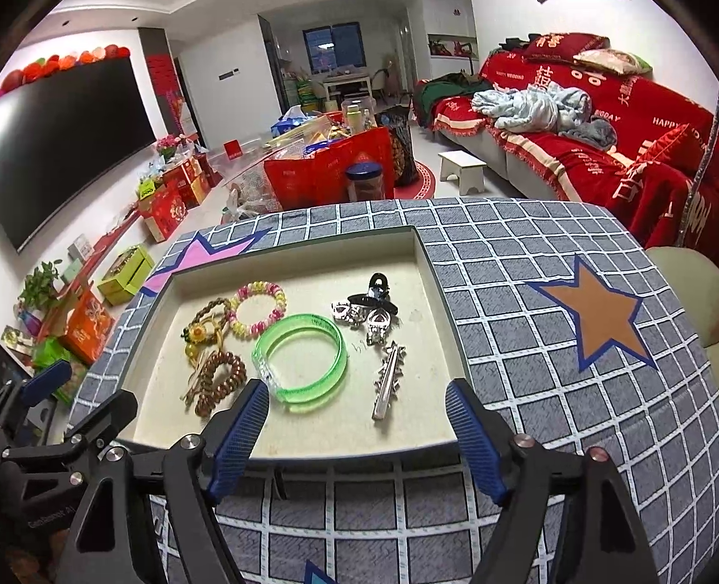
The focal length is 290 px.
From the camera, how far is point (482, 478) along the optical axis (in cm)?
6.3

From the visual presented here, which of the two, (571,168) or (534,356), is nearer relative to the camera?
(534,356)

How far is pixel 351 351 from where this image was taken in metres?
0.22

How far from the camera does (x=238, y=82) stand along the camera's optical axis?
3.27 meters

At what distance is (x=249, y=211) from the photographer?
780mm

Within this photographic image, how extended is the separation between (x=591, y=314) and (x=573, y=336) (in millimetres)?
42

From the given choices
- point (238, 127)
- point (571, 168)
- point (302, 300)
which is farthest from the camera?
point (238, 127)

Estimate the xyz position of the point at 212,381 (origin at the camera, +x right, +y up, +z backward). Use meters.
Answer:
(-0.126, -0.075, -0.214)

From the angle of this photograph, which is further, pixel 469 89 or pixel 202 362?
pixel 469 89

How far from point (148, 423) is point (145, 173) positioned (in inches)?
114.23

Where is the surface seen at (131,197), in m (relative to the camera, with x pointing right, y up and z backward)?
(-2.013, 0.882, -1.848)

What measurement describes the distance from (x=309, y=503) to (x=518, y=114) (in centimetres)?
156.5

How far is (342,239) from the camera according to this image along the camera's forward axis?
0.29m

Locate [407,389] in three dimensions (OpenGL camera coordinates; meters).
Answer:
(0.034, -0.068, -0.192)

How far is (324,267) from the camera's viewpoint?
298 millimetres

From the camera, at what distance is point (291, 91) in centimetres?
433.4

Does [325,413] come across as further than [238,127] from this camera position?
No

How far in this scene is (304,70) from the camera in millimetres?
4199

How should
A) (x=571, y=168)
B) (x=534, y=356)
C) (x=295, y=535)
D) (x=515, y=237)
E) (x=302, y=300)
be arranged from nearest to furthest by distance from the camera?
(x=295, y=535) < (x=534, y=356) < (x=302, y=300) < (x=515, y=237) < (x=571, y=168)

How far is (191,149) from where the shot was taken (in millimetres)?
2099

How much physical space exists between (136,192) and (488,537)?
2.97 metres

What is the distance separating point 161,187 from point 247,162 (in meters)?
1.77

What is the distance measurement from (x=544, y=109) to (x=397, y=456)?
1495mm
